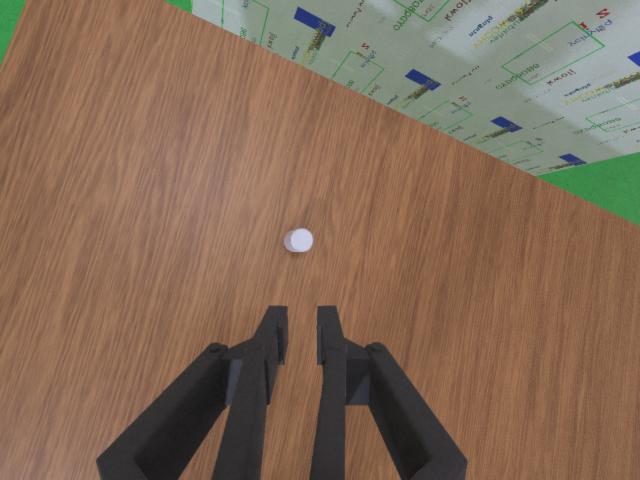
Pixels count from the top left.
What is the distance between the camera and the cylinder located at (298,240) (inches)?
roughly 10.1 inches
How far is the cylinder located at (298,240) to point (278,233) (inches)?
roughly 1.2 inches
Give me the depth of point (278,233). Report lengths in inches.
roughly 10.9 inches
In terms of depth, which comes first from the camera: point (16,200) or point (417,11)?
point (16,200)
Which is farther away in this picture, point (566,219) or point (186,3)?
point (186,3)
Report the depth value at point (330,284). Report lengths in inches.
roughly 11.6 inches
How far is point (186,3) located from point (68,362) (inches)?
roughly 54.3 inches
